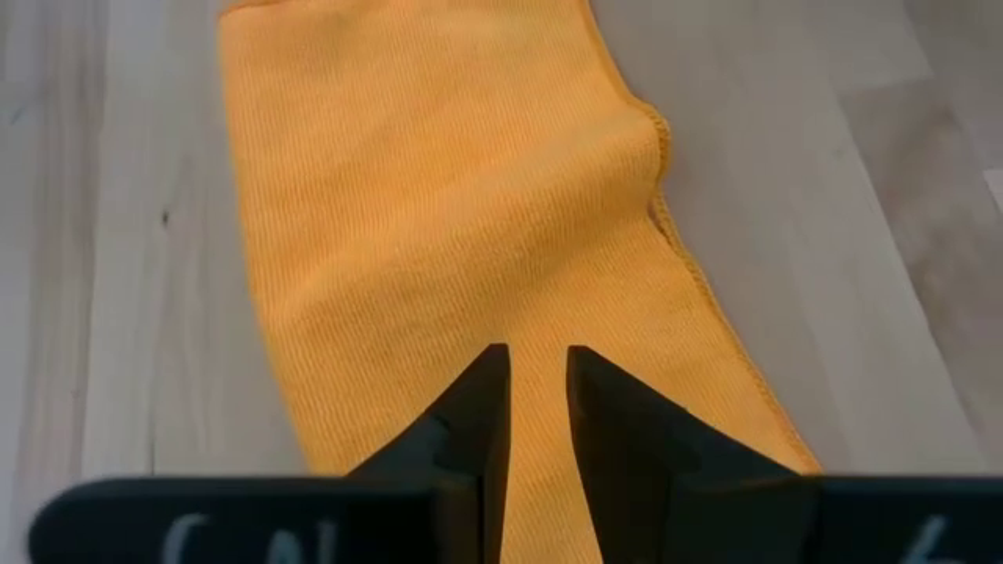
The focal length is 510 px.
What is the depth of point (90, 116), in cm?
23.4
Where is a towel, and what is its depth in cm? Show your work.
Position in the image: (439, 187)
Endpoints: (266, 347), (662, 180)
Size in pixels = √((662 - 266)² + (347 - 180)²) = 430 px
True size ≈ 16.8 cm
Depth = focal length × true size / size in pixels = 510 × 16.8 / 430 = 19.9 cm
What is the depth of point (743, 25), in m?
0.24
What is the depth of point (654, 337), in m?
0.20
